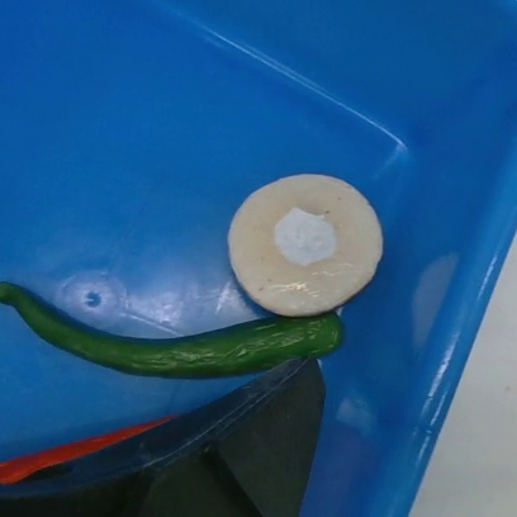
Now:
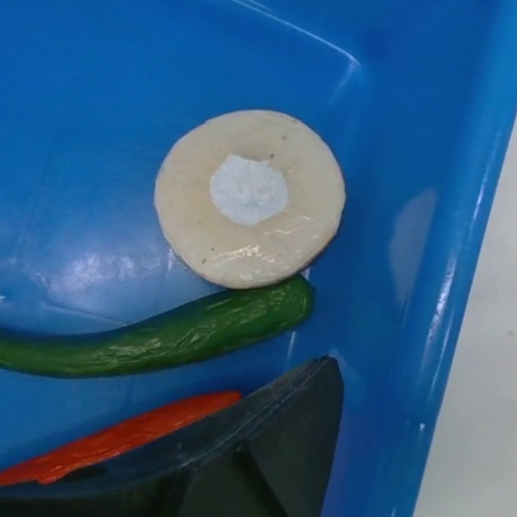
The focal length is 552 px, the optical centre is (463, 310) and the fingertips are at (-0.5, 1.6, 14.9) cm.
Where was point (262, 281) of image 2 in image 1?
[305, 312]
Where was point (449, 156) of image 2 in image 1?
[471, 228]
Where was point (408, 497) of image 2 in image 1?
[403, 502]
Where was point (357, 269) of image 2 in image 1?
[384, 315]
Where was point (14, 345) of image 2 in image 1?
[95, 339]
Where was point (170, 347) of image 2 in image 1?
[220, 357]
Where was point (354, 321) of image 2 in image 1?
[375, 359]
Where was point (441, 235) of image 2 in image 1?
[456, 293]
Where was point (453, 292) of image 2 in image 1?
[460, 341]
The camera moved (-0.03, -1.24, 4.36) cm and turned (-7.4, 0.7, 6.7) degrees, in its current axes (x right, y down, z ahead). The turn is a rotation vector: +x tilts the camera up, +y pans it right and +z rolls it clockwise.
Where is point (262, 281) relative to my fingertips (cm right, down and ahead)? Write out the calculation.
Match in image 1: (305, 312)
Lens distortion: small
Without the rotation = (305, 312) rotated by (7.4, -0.7, -6.7) degrees = (294, 259)
Disparity in x = 294 - 262 = 32 px
Pixels from centre = 294 - 463 = -169 px
Depth = (focal length * move right - pixels from centre * move ahead) / disparity = (552 * (-0.03) - (-169) * 4.36) / 32 = (-16.56 - (-736.84)) / 32 = 720.28 / 32 = 22.5 cm
Right of the camera = (x - centre x) * depth / focal length = (262 - 463) * 22.5 / 552 = -8.2 cm
Down from the camera = (y - centre y) * depth / focal length = (281 - 310) * 22.5 / 552 = -1.2 cm
Offset = (right, down, depth) - fingertips = (-8.2, -1.2, 22.5) - (-0.5, 1.6, 14.9) = (-7.7, -2.8, 7.6) cm
Between the fingers? no
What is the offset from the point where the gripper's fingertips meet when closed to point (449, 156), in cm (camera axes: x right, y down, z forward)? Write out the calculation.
Match in image 1: (471, 228)
Lens distortion: small
Without the rotation = (471, 228) rotated by (7.4, -0.7, -6.7) degrees = (450, 153)
Disparity in y = 153 - 156 = -3 px, too small to triangulate
Depth by eye ≈ 18.0 cm
Right of the camera = (x - centre x) * depth / focal length = (449 - 463) * 18.0 / 552 = -0.5 cm
Down from the camera = (y - centre y) * depth / focal length = (156 - 310) * 18.0 / 552 = -5.0 cm
Offset = (right, down, depth) - fingertips = (-0.5, -5.0, 18.0) - (-0.5, 1.6, 14.9) = (0.0, -6.6, 3.1) cm
Between the fingers? no
